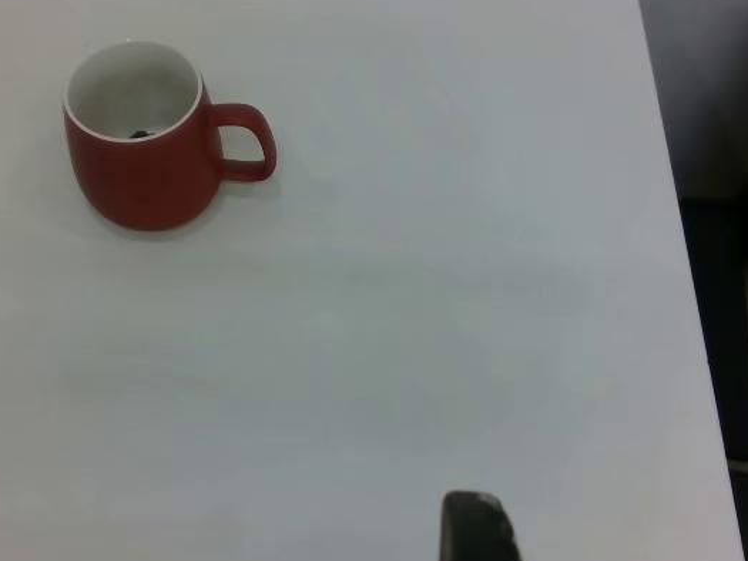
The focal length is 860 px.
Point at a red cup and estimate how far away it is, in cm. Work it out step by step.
Position in the image: (148, 181)
Opposite edges: (114, 46), (203, 209)
Span in the image = √((203 - 114)² + (209 - 46)²) = 186 px
Physical span ≈ 11.1 cm
Depth = focal length · physical span / span in the image = 860 · 11.1 / 186 = 51.3 cm
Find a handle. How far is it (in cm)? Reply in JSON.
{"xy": [225, 116], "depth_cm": 52.2}
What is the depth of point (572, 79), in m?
0.63
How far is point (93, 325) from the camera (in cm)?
52.2
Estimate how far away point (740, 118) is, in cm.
104.2
